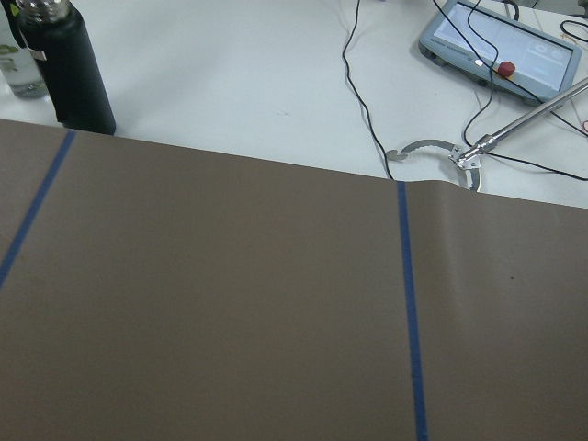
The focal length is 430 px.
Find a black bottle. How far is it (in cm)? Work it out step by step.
Location: (69, 68)
Edges: (42, 74), (95, 57)
Span in the image = √((95 − 42)² + (74 − 57)²) = 56 px
True span ≈ 6.7 cm
Depth = focal length × true span / span in the image = 430 × 6.7 / 56 = 51.4 cm
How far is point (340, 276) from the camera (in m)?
0.449
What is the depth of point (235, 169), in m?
0.504
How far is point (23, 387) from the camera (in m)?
0.356
